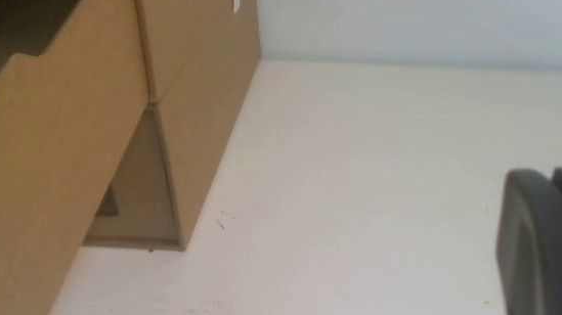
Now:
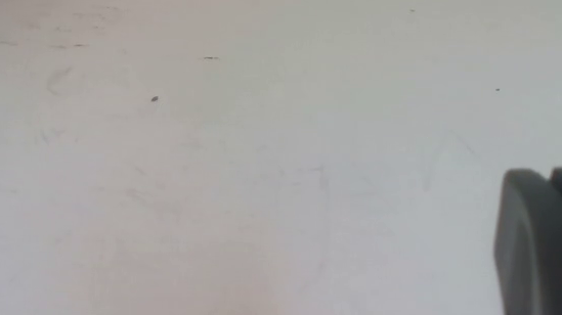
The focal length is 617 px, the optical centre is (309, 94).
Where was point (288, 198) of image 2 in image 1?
out of view
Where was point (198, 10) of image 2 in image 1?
[290, 303]
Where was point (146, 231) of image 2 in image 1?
out of view
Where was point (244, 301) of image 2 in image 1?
out of view
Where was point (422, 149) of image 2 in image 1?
out of view
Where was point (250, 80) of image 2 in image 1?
out of view
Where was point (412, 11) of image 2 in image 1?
[487, 304]
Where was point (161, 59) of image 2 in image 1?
out of view
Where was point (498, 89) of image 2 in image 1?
out of view
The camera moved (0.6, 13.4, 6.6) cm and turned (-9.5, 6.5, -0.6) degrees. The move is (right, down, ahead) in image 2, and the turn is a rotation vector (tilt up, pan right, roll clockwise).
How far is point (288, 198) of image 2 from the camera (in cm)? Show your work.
Same point in image 1: out of view, so can't triangulate
Depth by eye ≈ 29.0 cm
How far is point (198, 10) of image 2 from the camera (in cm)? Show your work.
Same point in image 1: (290, 303)
Lens distortion: small
Without the rotation = (290, 303) rotated by (9.5, -6.5, 0.6) degrees = (220, 195)
Parallax in y = 195 − 10 = 185 px
Pixels from centre = 195 − 94 = 101 px
Depth = (focal length × move down − pixels from centre × move ahead) / parallax = (617 × 13.4 − 101 × 6.6) / 185 = (8267.8 − 666.6) / 185 = 7601.2 / 185 = 41.1 cm
